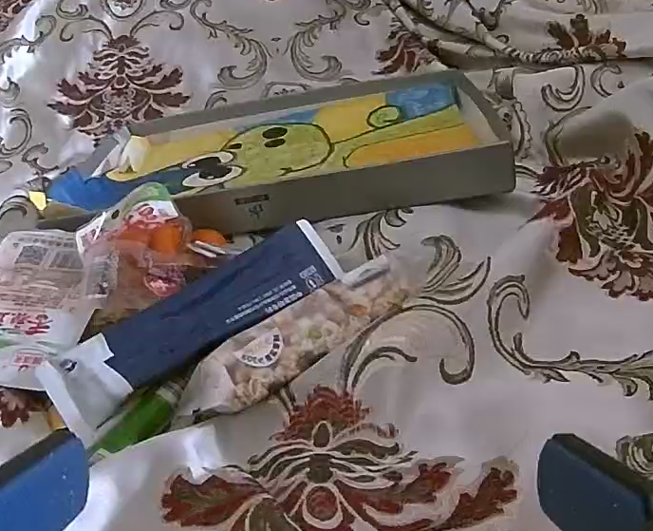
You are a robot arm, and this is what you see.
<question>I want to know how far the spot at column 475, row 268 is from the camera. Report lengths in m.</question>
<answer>0.375 metres</answer>
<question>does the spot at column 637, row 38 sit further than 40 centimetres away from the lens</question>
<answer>yes</answer>
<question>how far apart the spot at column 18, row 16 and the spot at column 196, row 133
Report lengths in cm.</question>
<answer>36.5 centimetres</answer>
